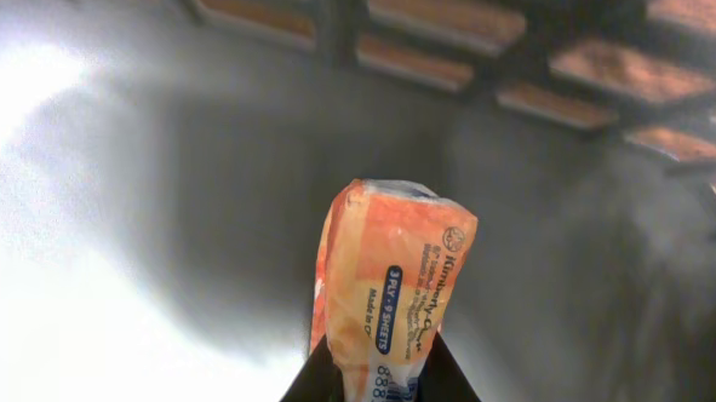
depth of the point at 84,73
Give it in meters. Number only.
0.103

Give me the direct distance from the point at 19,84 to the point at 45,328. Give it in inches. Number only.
2.5

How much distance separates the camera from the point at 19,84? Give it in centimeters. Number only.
10.2

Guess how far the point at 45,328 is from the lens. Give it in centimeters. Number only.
10.9

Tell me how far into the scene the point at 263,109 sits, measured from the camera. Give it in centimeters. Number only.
10.5

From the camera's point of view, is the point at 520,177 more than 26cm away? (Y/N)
N

